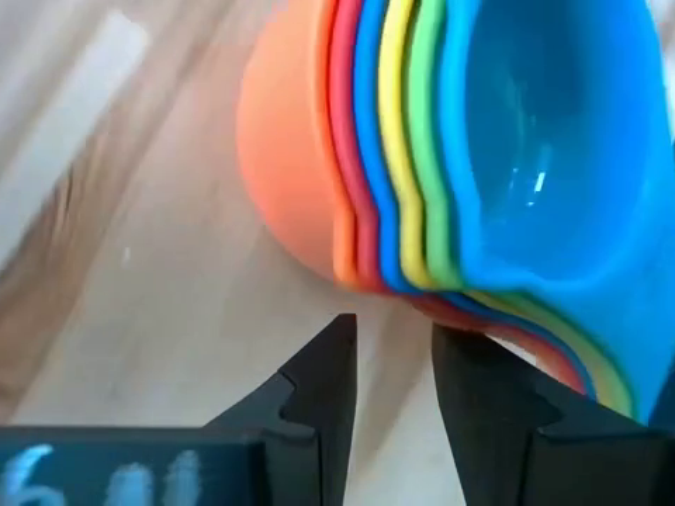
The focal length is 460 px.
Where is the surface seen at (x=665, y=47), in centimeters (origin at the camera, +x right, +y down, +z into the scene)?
(16.9, -10.6, 22.5)

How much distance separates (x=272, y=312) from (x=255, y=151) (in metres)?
0.044

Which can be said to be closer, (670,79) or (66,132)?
(66,132)

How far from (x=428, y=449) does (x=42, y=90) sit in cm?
15.0

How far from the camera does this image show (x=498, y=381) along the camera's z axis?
71 millimetres

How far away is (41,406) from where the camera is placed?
98mm

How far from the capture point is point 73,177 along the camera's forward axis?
99 mm

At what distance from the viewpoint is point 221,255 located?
11.5cm

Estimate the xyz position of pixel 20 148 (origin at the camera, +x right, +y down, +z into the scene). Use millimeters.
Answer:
(-63, -21, 93)

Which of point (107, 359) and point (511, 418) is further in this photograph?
point (107, 359)

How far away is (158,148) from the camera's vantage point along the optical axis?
0.106 m

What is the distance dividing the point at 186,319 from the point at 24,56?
2.51 inches

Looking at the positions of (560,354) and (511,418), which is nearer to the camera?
(511,418)

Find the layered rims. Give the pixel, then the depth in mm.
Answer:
(377, 274), 71 mm

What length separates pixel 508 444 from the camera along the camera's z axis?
6.5 cm

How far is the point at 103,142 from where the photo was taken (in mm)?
101

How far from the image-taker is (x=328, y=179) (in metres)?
0.071
